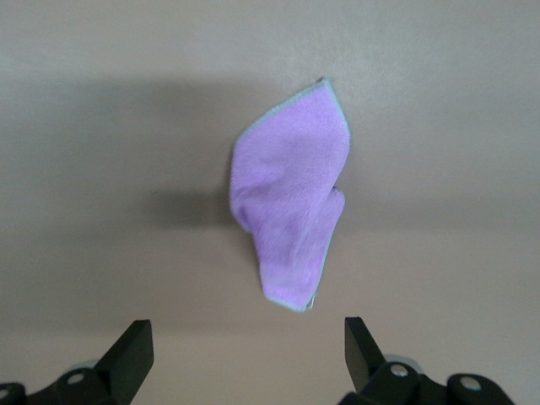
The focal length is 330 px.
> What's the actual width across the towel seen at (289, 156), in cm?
10.5 cm
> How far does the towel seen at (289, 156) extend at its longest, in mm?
209 mm
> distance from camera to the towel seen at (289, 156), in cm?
28.4 cm
